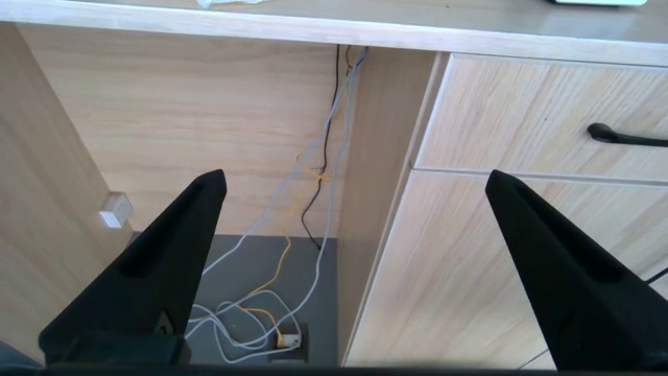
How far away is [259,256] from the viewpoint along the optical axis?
119.1cm

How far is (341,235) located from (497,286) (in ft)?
1.737

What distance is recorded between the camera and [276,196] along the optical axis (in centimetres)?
111.1

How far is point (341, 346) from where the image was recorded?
90.6cm

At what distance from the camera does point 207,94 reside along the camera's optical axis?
0.843 meters

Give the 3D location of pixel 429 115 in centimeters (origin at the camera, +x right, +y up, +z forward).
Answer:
(9.2, 8.2, 33.0)

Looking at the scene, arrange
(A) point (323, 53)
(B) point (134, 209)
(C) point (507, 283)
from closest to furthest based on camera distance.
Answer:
(C) point (507, 283) < (A) point (323, 53) < (B) point (134, 209)

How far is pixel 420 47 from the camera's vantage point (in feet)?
0.930

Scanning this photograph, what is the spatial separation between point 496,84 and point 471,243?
266 millimetres

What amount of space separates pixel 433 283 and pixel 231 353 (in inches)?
27.75

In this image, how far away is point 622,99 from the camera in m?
0.318

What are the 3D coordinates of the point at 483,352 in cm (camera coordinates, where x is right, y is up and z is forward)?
(35.2, -35.6, 81.1)

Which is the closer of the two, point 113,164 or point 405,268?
point 405,268

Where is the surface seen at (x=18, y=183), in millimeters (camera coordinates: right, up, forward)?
(-709, 41, 768)

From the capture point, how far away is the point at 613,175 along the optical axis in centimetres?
39.8

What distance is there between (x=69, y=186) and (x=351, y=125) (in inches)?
29.98

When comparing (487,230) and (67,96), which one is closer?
(487,230)

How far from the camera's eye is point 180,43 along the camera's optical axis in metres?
0.752

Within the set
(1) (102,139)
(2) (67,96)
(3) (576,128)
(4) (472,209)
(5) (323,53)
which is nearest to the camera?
(3) (576,128)

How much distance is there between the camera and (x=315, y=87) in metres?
0.818

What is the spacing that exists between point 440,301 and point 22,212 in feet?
3.059

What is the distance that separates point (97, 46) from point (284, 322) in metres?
0.867

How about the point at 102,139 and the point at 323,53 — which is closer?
the point at 323,53
